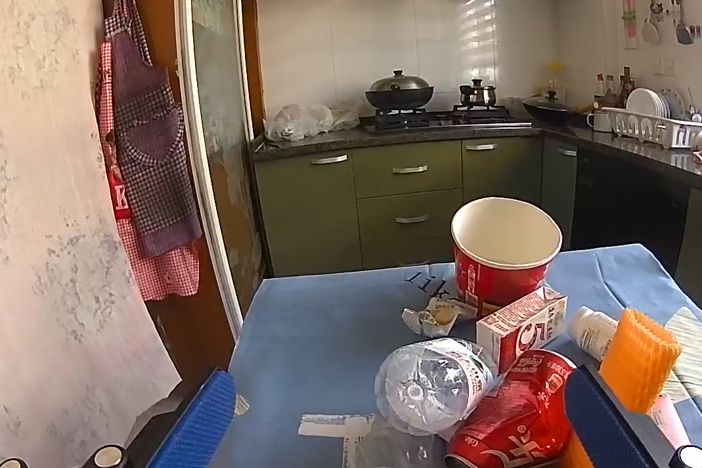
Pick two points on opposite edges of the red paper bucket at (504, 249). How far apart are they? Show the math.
Physical span ≈ 12.0 cm
Edge pixels: (454, 260), (560, 248)
Span in pixels = √((560 − 454)² + (260 − 248)²) = 107 px
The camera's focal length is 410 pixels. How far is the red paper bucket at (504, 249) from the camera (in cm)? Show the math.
Depth = focal length × physical span ÷ span in pixels = 410 × 12.0 ÷ 107 = 46.0 cm
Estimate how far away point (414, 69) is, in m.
1.95
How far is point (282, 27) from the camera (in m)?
1.75
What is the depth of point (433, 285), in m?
0.55
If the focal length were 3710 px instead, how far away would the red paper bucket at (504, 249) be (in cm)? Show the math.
Depth = focal length × physical span ÷ span in pixels = 3710 × 12.0 ÷ 107 = 416.1 cm
